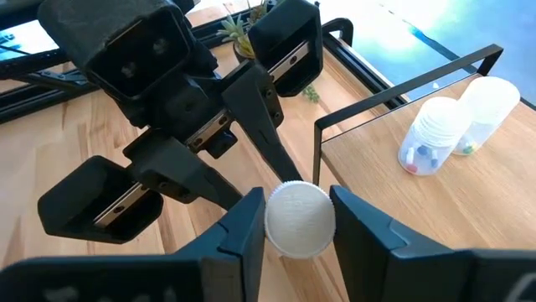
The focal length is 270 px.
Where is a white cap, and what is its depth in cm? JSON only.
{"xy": [300, 210], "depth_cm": 9.6}
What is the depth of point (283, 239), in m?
0.094
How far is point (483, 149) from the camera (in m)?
0.240
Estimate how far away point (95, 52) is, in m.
0.113
